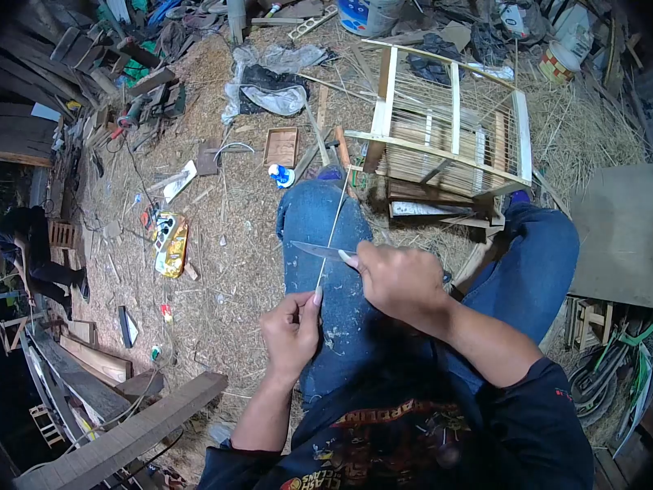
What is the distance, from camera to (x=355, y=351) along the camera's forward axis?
14.76 inches

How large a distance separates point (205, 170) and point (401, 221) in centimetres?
78.8

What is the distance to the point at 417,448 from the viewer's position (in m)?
0.211

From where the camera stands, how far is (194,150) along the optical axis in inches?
36.62

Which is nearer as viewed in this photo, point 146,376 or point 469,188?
point 469,188

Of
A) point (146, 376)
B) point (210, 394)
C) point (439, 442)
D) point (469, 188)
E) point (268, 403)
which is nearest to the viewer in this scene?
point (439, 442)

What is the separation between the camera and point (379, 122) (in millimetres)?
460

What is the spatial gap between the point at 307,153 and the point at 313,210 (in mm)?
590

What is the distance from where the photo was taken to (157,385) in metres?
0.933

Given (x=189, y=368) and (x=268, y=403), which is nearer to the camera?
(x=268, y=403)

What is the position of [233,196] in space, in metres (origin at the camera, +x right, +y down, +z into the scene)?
(-0.359, -0.187, 0.913)

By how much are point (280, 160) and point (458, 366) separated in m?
0.840

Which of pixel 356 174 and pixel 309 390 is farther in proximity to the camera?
pixel 356 174

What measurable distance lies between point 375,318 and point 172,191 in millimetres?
1040

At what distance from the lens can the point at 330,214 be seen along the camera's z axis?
339mm

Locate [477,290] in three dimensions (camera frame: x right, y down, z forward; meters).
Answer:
(0.304, 0.088, 0.435)

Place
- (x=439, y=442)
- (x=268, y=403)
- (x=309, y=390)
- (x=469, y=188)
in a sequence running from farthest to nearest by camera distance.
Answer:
1. (x=469, y=188)
2. (x=309, y=390)
3. (x=268, y=403)
4. (x=439, y=442)

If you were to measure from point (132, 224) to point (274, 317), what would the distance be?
1.257m

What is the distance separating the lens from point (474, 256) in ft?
2.434

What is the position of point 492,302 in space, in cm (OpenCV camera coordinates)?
(29.4, 9.9, 36.5)

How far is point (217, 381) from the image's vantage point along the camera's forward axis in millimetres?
819

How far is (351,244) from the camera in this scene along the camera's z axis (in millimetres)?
348

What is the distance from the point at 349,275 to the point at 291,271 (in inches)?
3.37
